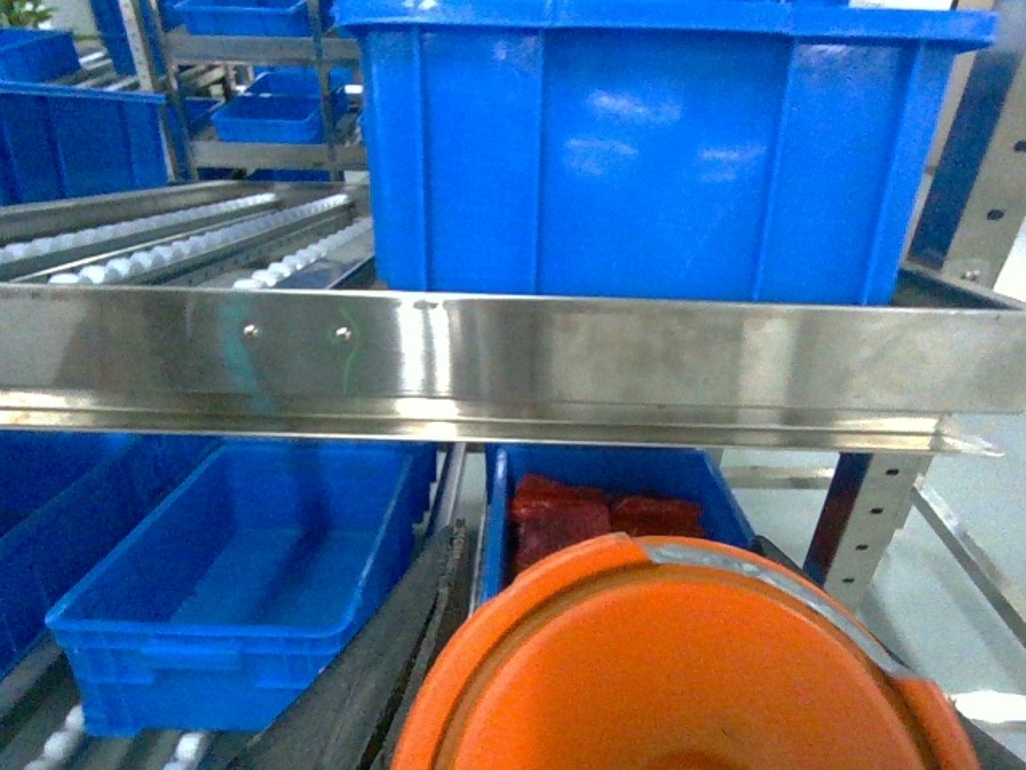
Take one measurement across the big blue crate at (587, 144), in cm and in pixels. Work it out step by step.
Actual size ≈ 32.0 cm
Edges: (365, 139), (925, 154)
Size in pixels = √((925 − 365)² + (154 − 139)²) = 560 px
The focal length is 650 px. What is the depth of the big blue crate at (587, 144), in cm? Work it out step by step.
Distance from the camera = focal length × actual size / size in pixels = 650 × 32.0 / 560 = 37.1 cm
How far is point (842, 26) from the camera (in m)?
0.328
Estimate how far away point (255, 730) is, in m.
0.731
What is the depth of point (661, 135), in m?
0.356
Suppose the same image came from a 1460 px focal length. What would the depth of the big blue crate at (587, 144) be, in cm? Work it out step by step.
Distance from the camera = focal length × actual size / size in pixels = 1460 × 32.0 / 560 = 83.4 cm
